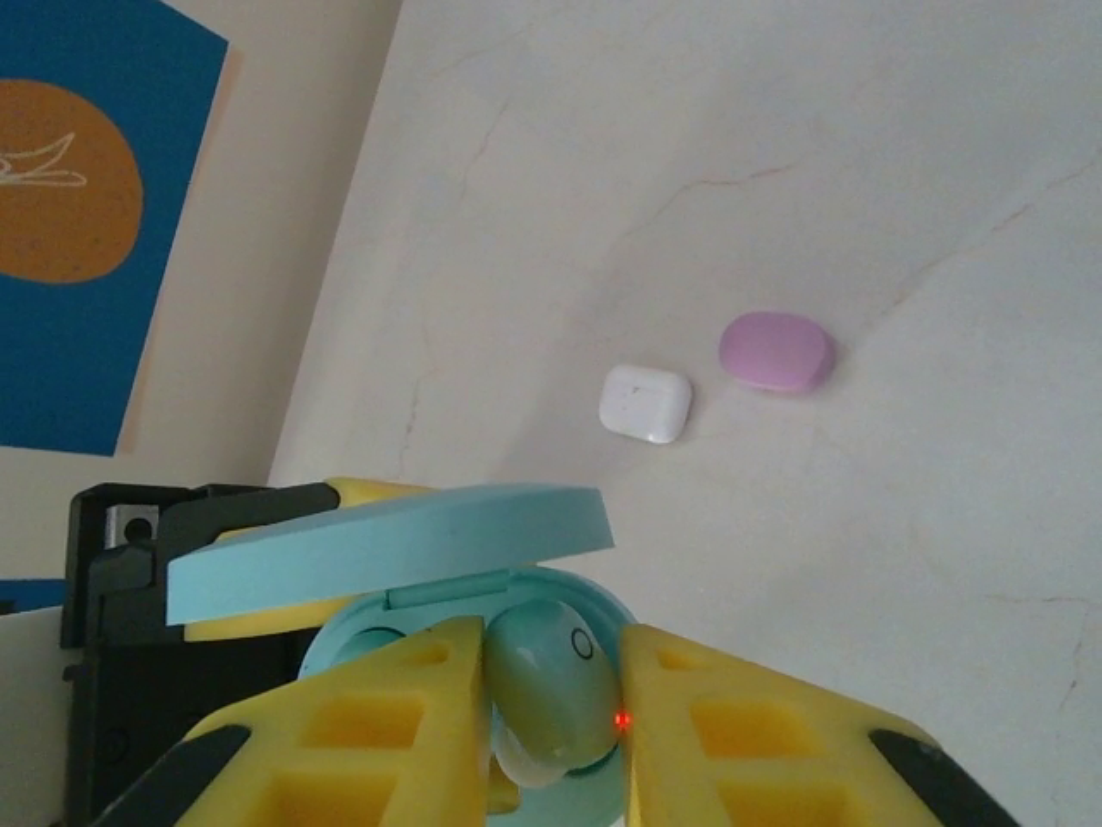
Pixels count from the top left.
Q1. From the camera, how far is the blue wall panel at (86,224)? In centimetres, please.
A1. 59.0 cm.

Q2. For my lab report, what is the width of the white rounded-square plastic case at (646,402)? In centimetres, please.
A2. 5.8 cm.

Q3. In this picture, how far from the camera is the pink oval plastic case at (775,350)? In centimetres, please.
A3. 36.1 cm.

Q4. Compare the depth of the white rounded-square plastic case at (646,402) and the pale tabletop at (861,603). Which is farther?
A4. The white rounded-square plastic case.

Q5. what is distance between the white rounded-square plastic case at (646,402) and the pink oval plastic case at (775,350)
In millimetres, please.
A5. 84 mm.

